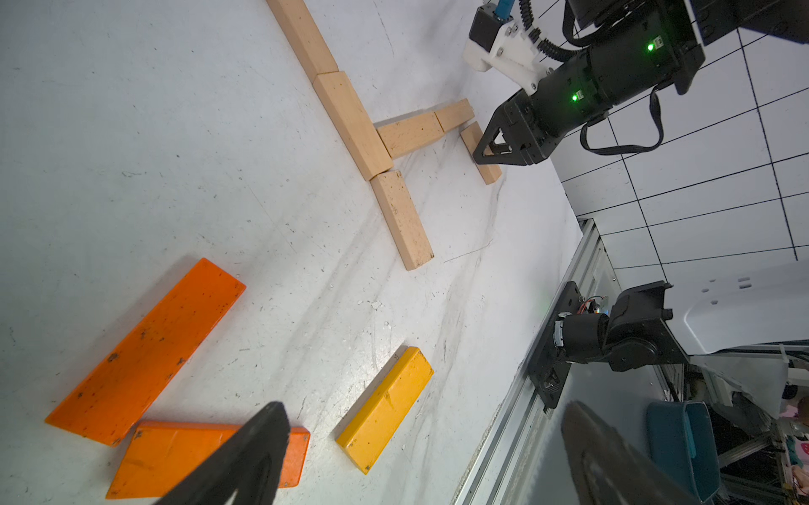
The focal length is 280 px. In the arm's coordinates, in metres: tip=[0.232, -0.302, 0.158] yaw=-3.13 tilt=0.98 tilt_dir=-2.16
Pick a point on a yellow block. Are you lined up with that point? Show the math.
Yellow block: at (369, 432)
Going straight down, the gripper lands at: (291, 377)
Gap right in the image: about 0.056 m
Gap up in the image: about -0.038 m
Image right, in the arm's axes = (cos(yaw), sin(yaw)) = (cos(-3.13), sin(-3.13)) = (-1.000, -0.012)
Image up, in the arm's axes = (-sin(yaw), cos(yaw)) = (0.012, -1.000)
Move = gap right * image right + gap up * image up = 0.056 * (-1.000, -0.012) + (-0.038) * (0.012, -1.000) = (-0.056, 0.037) m
Target = tip + move = (0.232, -0.302) + (-0.056, 0.037) = (0.176, -0.265) m
Distance to move = sqrt((-0.056)^2 + 0.037^2) = 0.067 m
Lined up (within 0.02 m)? 0.067 >= 0.02, so no
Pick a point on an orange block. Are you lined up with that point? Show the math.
Orange block: at (105, 405)
Going straight down, the gripper lands at: (291, 377)
Gap right in the image: about -0.087 m
Gap up in the image: about -0.005 m
Image right, in the arm's axes = (cos(yaw), sin(yaw)) = (cos(-3.13), sin(-3.13)) = (-1.000, -0.012)
Image up, in the arm's axes = (-sin(yaw), cos(yaw)) = (0.012, -1.000)
Move = gap right * image right + gap up * image up = -0.087 * (-1.000, -0.012) + (-0.005) * (0.012, -1.000) = (0.087, 0.006) m
Target = tip + move = (0.232, -0.302) + (0.087, 0.006) = (0.319, -0.296) m
Distance to move = sqrt(0.087^2 + 0.006^2) = 0.087 m
Lined up (within 0.02 m)? 0.087 >= 0.02, so no
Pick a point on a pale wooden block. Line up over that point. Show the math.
Pale wooden block: at (389, 186)
Going straight down, the gripper lands at: (291, 377)
Gap right in the image: about 0.064 m
Gap up in the image: about 0.152 m
Image right, in the arm's axes = (cos(yaw), sin(yaw)) = (cos(-3.13), sin(-3.13)) = (-1.000, -0.012)
Image up, in the arm's axes = (-sin(yaw), cos(yaw)) = (0.012, -1.000)
Move = gap right * image right + gap up * image up = 0.064 * (-1.000, -0.012) + 0.152 * (0.012, -1.000) = (-0.062, -0.153) m
Target = tip + move = (0.232, -0.302) + (-0.062, -0.153) = (0.170, -0.455) m
Distance to move = sqrt((-0.062)^2 + (-0.153)^2) = 0.165 m
Already lined up (within 0.02 m)? 0.165 >= 0.02, so no
